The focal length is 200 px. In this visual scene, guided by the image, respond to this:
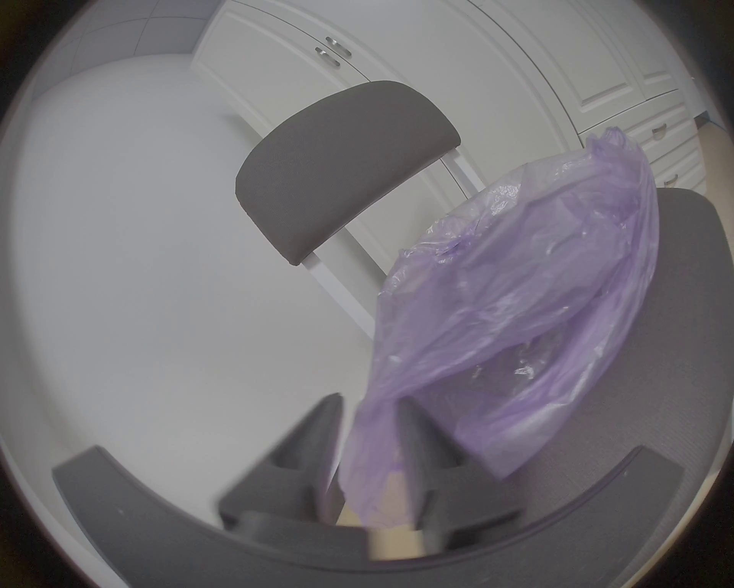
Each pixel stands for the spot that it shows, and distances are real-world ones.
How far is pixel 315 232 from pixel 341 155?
0.123 meters

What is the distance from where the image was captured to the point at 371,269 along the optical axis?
868 mm

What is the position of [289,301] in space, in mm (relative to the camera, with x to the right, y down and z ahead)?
(-276, 25, 681)

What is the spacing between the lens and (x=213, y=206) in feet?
1.662

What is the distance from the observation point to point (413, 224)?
627 millimetres

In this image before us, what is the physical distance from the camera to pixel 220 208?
21.23 inches

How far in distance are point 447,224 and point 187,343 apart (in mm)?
603

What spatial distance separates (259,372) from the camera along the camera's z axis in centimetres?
51.3

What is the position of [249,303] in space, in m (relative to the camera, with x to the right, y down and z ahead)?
(-0.371, 0.028, 0.571)

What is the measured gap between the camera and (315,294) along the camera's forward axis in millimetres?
771

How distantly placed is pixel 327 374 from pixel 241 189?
0.616m

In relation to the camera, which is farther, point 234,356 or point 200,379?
point 234,356

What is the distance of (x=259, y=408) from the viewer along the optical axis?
18.41 inches

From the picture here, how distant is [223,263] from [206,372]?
12.93 inches

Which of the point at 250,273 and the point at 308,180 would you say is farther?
the point at 250,273

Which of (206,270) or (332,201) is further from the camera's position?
(206,270)

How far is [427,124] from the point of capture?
10.75 inches

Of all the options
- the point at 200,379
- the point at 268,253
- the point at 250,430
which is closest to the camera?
the point at 200,379

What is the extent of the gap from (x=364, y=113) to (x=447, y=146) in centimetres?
16.0

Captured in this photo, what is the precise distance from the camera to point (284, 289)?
683 millimetres

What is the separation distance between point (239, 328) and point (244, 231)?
347mm

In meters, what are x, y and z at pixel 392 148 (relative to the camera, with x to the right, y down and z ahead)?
(0.041, -0.230, 0.267)

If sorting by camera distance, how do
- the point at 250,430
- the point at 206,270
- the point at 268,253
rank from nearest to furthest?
the point at 250,430 → the point at 206,270 → the point at 268,253
